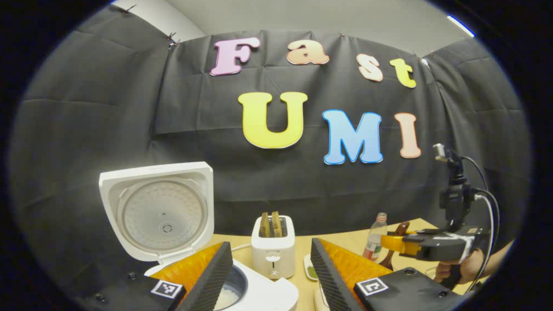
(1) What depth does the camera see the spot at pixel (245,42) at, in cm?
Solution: 90.9 cm.
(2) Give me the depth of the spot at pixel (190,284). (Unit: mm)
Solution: 64 mm.
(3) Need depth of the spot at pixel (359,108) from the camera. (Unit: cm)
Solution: 90.2 cm.
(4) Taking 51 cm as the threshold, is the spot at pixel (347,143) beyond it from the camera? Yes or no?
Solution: Yes.
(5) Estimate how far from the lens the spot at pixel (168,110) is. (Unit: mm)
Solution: 877 mm.
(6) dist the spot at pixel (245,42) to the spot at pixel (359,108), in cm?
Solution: 84.9 cm.
